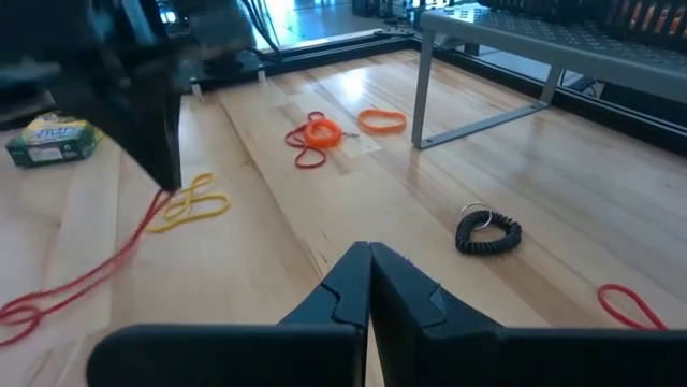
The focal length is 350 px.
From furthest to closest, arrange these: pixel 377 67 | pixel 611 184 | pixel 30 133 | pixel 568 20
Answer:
pixel 377 67
pixel 30 133
pixel 611 184
pixel 568 20

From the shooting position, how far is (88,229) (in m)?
0.30

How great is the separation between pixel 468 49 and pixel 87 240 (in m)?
0.62

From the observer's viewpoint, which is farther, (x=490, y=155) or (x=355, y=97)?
(x=355, y=97)

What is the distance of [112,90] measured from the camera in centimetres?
21.1

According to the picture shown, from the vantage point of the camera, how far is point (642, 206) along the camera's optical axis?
0.29 m

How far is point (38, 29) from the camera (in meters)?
0.16

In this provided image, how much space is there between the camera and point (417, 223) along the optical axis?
0.952 feet

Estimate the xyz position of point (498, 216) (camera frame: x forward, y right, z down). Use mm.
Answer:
(280, 127, 17)

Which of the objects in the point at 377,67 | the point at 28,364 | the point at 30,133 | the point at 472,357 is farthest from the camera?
the point at 377,67

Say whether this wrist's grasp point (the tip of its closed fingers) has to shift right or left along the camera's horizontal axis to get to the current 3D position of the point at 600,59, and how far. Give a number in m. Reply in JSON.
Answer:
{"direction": "right", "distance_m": 0.136}

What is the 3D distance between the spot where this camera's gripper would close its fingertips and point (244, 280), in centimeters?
16.9

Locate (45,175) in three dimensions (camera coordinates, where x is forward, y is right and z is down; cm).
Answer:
(37.8, -32.5, -2.2)

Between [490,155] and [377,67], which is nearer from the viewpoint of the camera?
[490,155]

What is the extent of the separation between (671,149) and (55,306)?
570 millimetres

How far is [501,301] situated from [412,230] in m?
0.08

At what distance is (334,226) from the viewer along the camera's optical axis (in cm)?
29.3

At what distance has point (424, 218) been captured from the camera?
294 millimetres

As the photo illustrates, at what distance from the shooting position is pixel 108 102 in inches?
8.40

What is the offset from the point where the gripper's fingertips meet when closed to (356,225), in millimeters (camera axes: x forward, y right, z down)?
(183, 3, 6)

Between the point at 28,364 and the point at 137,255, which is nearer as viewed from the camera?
the point at 28,364

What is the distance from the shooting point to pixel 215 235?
0.951ft

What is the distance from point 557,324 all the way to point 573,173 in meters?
0.18

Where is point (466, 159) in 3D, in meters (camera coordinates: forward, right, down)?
(0.364, 0.132, -0.038)

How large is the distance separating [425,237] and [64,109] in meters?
0.26

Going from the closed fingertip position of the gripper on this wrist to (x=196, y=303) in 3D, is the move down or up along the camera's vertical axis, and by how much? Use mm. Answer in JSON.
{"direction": "down", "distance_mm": 56}

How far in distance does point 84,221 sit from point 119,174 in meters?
0.08
